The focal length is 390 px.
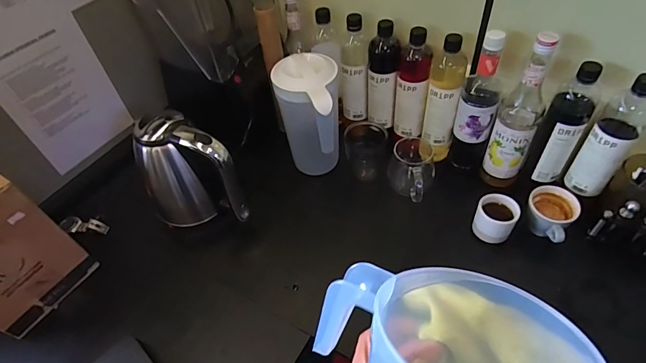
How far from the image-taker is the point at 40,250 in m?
0.645

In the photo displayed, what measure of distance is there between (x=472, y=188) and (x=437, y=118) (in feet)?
0.559

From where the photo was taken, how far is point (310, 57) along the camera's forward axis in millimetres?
721

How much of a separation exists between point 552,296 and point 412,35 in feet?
1.701

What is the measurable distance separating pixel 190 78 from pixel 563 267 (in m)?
0.827

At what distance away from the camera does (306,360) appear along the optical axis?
609 mm

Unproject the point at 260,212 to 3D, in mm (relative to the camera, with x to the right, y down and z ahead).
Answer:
(-133, 65, 819)

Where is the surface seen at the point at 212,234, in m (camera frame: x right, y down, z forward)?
(-0.220, 0.106, 0.770)

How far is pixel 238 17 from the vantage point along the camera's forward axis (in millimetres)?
858

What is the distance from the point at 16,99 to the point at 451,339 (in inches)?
34.97

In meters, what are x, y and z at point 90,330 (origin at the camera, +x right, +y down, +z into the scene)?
(-0.406, 0.261, 0.678)

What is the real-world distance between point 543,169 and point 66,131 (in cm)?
100.5

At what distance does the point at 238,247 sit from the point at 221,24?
1.447ft

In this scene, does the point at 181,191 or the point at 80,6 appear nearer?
the point at 181,191

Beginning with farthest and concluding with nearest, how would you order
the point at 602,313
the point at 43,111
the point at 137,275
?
the point at 43,111 > the point at 137,275 > the point at 602,313

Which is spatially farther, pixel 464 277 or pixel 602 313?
pixel 602 313

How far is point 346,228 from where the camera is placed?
815 mm

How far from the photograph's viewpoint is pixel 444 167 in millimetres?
853

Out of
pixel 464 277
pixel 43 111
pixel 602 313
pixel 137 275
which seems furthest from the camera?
pixel 43 111

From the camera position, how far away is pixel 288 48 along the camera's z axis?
873 mm

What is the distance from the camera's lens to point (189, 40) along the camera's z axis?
30.86 inches

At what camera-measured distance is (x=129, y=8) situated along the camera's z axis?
0.902 metres

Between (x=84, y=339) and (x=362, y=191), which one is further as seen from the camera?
(x=362, y=191)
